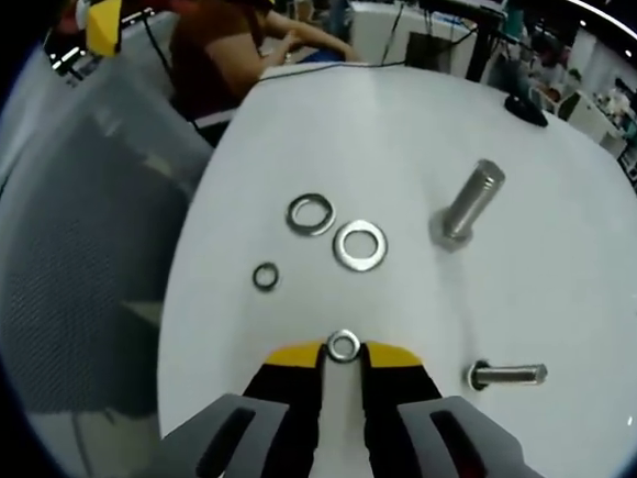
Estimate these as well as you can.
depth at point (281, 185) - 18.4 cm
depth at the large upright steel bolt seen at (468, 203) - 11.2 cm
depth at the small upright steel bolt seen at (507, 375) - 7.0 cm
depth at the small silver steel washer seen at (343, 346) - 12.2 cm
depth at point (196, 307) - 13.9 cm
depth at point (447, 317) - 12.3 cm
